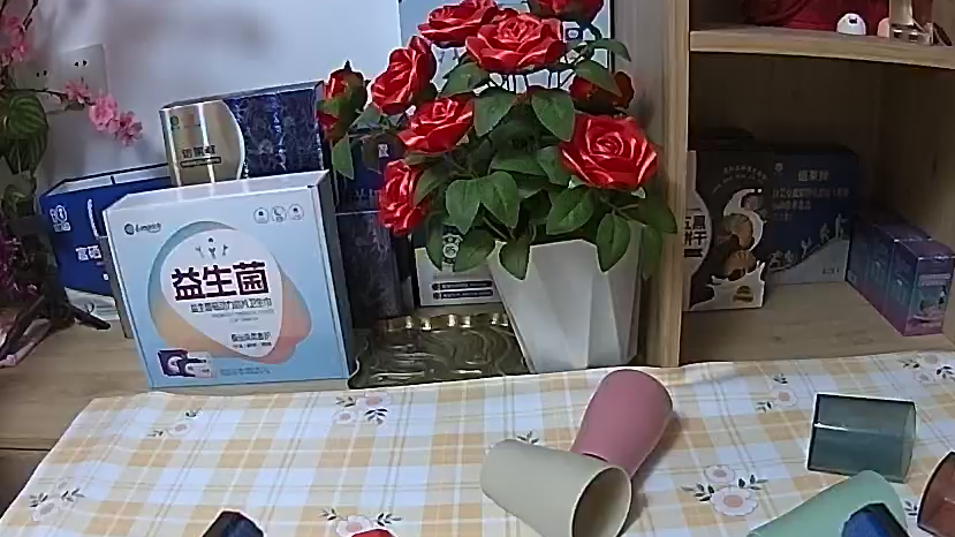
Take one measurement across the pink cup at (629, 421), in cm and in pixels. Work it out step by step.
Physical size ≈ 6.7 cm
Endpoints: (589, 401), (660, 437)
Size in the image = sqrt((660 - 589)^2 + (437 - 401)^2) = 80 px
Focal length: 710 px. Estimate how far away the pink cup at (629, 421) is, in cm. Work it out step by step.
Distance from the camera = focal length * physical size / size in the image = 710 * 6.7 / 80 = 59.5 cm
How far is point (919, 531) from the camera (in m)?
0.498
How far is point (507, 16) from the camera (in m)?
0.584
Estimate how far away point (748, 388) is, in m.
0.705
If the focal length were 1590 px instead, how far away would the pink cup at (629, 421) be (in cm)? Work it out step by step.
Distance from the camera = focal length * physical size / size in the image = 1590 * 6.7 / 80 = 133.2 cm
